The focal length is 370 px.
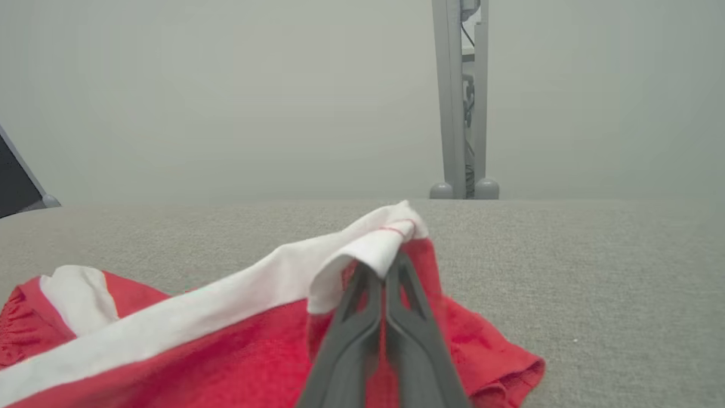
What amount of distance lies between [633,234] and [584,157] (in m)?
0.343

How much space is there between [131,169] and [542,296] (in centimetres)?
85.9

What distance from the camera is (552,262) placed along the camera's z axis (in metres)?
0.230

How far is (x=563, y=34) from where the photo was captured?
1.573ft

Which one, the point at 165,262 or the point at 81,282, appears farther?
the point at 165,262

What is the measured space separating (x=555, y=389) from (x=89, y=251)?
0.386 m

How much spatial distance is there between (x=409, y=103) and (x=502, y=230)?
35.2cm

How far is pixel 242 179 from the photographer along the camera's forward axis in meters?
0.741

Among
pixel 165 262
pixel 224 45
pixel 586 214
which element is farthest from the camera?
pixel 224 45

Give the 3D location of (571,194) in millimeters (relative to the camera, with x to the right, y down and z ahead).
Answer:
(329, -15, 574)

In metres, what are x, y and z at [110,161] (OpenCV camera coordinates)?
(-0.540, -0.091, 0.819)

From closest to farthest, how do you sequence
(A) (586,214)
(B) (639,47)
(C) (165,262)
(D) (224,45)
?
(A) (586,214)
(C) (165,262)
(B) (639,47)
(D) (224,45)

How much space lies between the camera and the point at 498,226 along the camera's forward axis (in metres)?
0.280

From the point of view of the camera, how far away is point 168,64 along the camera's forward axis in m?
0.663

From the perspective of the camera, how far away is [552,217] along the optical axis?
0.285 meters

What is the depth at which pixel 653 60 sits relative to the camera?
18.07 inches

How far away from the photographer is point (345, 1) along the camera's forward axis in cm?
53.6

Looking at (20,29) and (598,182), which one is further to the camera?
(20,29)

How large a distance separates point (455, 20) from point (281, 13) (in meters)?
0.252

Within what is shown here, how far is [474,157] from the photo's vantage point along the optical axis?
1.963 ft

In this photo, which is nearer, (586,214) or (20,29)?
(586,214)

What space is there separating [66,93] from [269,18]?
0.486m

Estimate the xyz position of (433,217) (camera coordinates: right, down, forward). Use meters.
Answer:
(0.059, 0.011, 0.308)
